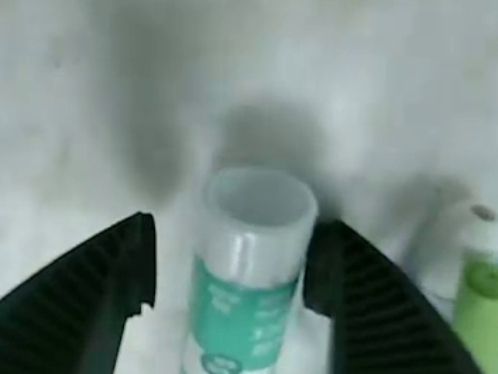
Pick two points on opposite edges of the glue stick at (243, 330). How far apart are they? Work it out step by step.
Real size ≈ 1.7 cm
Edges: (189, 322), (282, 337)
Size in the image = √((282 - 189)² + (337 - 322)²) = 94 px
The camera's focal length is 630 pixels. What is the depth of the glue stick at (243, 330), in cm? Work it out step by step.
Depth = focal length · real size / size in the image = 630 · 1.7 / 94 = 11.4 cm
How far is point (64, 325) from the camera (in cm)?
9.9
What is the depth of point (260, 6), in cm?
10.2
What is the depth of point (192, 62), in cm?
10.9
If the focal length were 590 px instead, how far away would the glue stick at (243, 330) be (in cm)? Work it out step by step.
Depth = focal length · real size / size in the image = 590 · 1.7 / 94 = 10.7 cm
